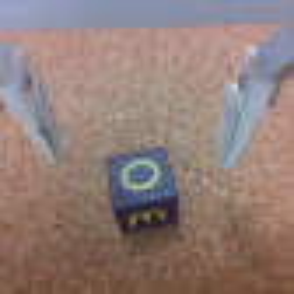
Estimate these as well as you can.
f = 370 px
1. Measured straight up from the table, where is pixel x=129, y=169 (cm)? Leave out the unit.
3.4
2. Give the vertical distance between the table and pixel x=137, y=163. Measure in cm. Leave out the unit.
3.4
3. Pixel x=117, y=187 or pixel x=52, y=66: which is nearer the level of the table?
pixel x=52, y=66
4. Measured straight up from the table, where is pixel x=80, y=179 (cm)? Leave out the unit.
0.0
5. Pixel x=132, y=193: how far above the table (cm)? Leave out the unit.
3.4
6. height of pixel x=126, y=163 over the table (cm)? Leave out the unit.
3.4
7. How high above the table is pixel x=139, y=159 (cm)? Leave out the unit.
3.4
